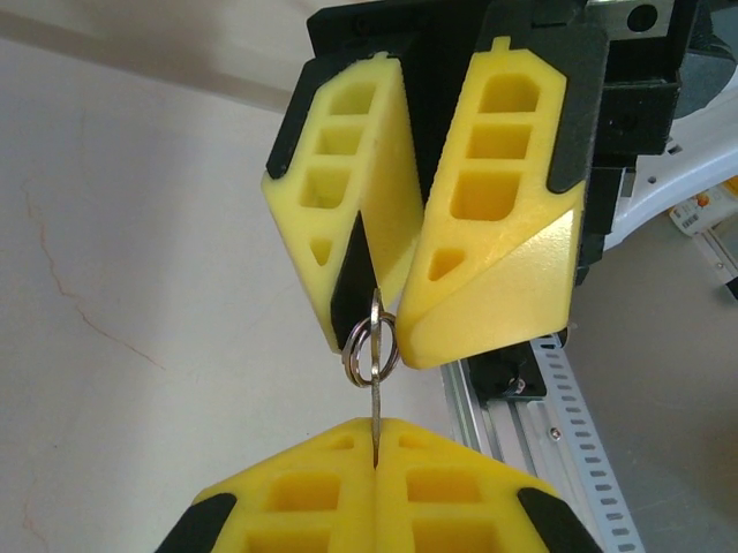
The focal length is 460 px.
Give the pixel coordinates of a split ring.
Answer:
(371, 346)

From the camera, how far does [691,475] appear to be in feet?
1.380

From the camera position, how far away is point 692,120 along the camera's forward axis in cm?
32.2

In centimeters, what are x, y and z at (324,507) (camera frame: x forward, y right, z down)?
(6.8, -0.7, 3.5)

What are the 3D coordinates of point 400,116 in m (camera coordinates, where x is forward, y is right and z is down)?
(0.107, 0.007, -0.038)

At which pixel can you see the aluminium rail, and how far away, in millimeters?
[542, 403], 404 millimeters

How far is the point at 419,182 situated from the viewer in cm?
12.4

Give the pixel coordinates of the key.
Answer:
(376, 406)

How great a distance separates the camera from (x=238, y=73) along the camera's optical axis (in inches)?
21.58

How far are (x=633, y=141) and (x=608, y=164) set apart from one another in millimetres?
13

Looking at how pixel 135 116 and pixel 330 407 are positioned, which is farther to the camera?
pixel 135 116

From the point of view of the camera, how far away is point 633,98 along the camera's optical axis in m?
0.116

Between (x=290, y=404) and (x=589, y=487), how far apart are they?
10.05 inches

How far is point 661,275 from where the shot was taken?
0.586 metres

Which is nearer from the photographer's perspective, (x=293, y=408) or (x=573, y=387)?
(x=293, y=408)

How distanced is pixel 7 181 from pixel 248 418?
257 millimetres

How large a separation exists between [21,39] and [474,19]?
0.528 m

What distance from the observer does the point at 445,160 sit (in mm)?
87

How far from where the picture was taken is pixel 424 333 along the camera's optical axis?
0.253 feet

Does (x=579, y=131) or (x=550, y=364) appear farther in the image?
(x=550, y=364)
